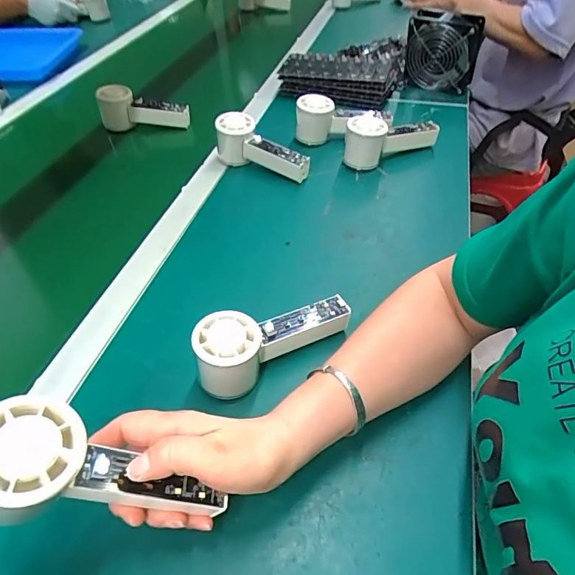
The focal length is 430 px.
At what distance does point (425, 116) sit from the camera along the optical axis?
2.515 feet

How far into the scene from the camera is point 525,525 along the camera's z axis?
0.680 ft

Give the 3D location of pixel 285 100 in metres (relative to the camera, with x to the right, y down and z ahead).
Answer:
(-0.004, -0.360, 0.836)

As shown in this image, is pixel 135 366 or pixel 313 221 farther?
pixel 313 221

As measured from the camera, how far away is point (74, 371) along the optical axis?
1.320 feet

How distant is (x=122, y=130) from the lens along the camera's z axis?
0.771 m

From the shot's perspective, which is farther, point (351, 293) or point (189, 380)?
point (351, 293)

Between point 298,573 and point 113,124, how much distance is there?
734mm

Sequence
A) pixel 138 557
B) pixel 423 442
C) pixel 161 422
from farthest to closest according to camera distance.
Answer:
pixel 423 442
pixel 138 557
pixel 161 422

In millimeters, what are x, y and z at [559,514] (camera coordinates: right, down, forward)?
(121, 100, 192)

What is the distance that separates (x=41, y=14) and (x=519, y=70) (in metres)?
1.235

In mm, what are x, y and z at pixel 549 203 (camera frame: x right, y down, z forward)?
(168, -54, 277)

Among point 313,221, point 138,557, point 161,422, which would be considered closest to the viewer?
point 161,422

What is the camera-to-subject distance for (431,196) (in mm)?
598

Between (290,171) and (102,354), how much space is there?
0.352 metres

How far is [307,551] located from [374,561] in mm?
47

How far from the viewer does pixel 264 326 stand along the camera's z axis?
390mm

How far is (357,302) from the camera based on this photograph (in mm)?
461

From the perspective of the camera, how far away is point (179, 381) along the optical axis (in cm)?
40.4

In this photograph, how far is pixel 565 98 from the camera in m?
1.006

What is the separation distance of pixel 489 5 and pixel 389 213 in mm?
732

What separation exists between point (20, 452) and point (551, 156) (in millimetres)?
1311

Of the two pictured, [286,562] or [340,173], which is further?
[340,173]
